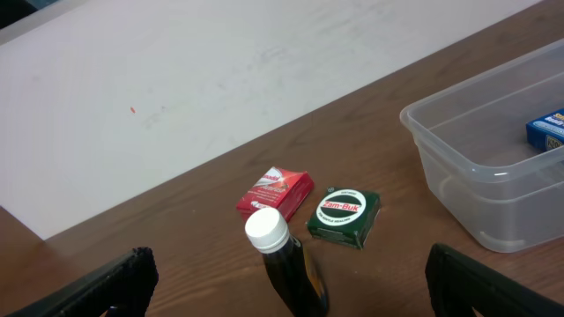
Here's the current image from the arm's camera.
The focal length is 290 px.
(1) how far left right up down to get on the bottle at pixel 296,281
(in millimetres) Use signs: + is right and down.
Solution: [+11, +112]
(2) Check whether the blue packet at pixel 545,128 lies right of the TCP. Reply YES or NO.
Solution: YES
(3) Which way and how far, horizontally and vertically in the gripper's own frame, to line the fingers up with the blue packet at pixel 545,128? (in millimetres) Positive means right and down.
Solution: [+259, +24]
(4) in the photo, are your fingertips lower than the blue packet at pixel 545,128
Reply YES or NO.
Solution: YES
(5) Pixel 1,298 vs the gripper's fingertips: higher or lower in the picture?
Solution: lower
